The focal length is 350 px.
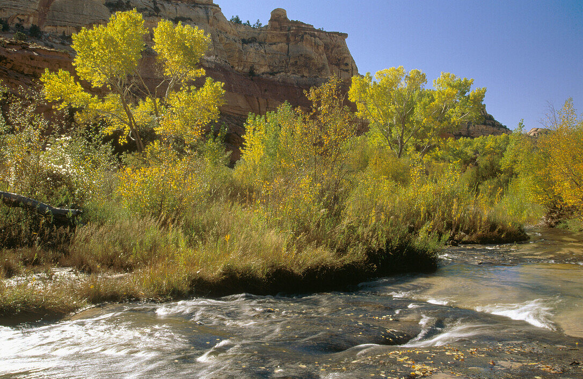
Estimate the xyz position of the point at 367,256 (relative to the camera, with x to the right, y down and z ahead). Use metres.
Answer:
(1.63, 1.44, 7.60)

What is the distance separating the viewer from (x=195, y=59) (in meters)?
25.6

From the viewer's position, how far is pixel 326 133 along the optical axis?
29.3 ft

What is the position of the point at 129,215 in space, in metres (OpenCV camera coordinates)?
(-3.76, 0.61, 8.18)

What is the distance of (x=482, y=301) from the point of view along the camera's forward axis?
18.7 ft

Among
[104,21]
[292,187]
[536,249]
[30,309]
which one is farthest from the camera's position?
[104,21]

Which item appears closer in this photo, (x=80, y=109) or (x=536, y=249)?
(x=536, y=249)

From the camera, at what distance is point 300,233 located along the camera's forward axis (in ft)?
24.7

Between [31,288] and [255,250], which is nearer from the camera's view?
[31,288]

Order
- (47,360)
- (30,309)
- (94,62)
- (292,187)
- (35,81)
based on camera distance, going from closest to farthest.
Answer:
(47,360)
(30,309)
(292,187)
(94,62)
(35,81)

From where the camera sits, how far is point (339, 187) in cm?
878

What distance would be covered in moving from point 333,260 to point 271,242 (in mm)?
1250

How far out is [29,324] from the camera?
3.84 meters

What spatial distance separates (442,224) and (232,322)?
9.79 m

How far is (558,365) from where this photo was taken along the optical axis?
9.37 feet

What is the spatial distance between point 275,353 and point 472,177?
104 ft

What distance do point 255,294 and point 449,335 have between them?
3035mm

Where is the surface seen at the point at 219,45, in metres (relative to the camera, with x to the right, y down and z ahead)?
(-12.55, -25.20, 61.80)

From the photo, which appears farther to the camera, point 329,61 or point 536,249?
point 329,61

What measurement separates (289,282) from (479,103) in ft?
101

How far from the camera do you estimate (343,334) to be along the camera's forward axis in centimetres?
378

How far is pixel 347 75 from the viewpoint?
245 feet

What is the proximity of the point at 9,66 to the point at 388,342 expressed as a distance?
3689cm
